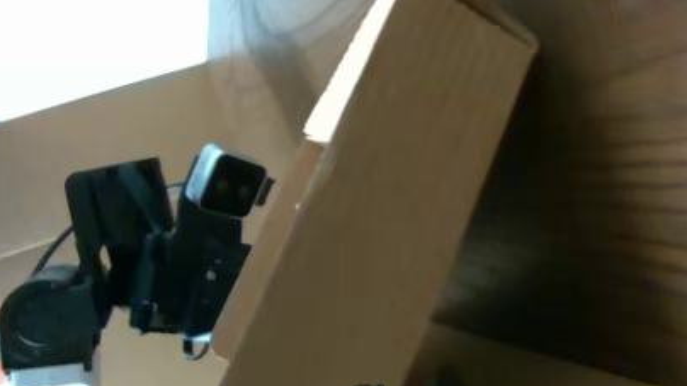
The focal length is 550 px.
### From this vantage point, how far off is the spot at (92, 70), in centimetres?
Depth: 85.7 centimetres.

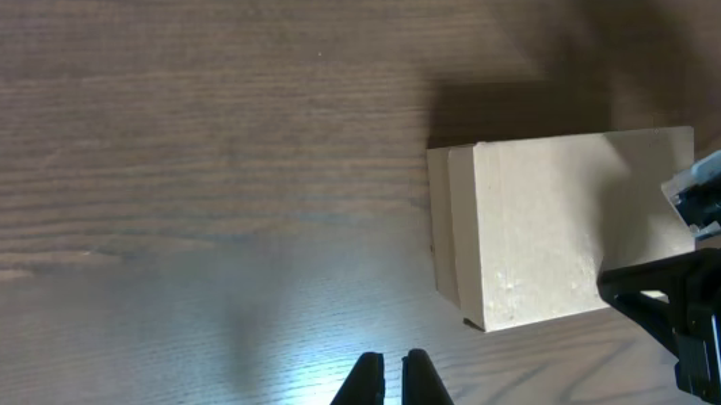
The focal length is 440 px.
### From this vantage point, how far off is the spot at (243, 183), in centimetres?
Depth: 37.0 centimetres.

